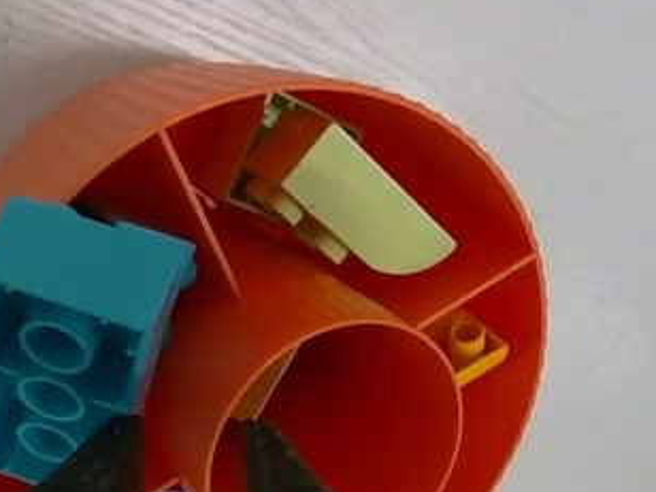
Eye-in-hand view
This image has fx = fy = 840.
Operator: Compared with pixel (92, 339), is pixel (480, 354) closer to the camera?
Robot: Nope
Operator: Along the viewing direction, how far away is pixel (595, 324), in centimetres?
Robot: Around 37.6 centimeters
Operator: camera to pixel (148, 96) longer than camera to pixel (96, 64)?
Robot: Nope
Operator: Not the pixel distance, the real one: how far is pixel (595, 324) from pixel (126, 486), in centimetres?
Robot: Around 29.1 centimeters
Operator: How far into the scene is pixel (126, 486), counting from the camera, in centimetres?
Robot: Around 12.4 centimeters
Operator: I'd like the distance from the camera to pixel (282, 454). (in centimetres)
Robot: Around 11.8 centimeters
